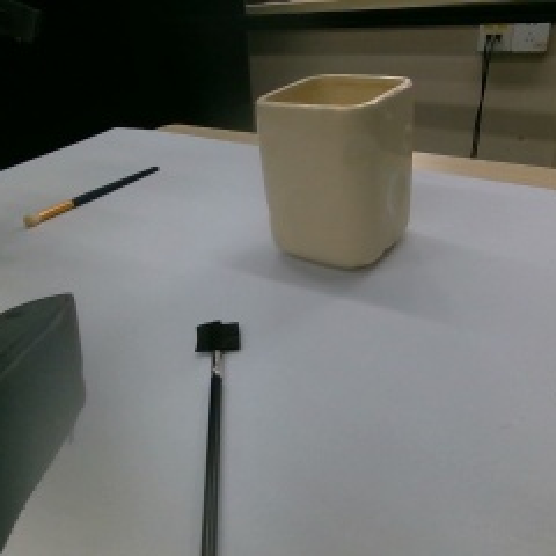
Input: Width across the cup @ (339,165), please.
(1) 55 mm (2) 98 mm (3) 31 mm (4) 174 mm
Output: 2
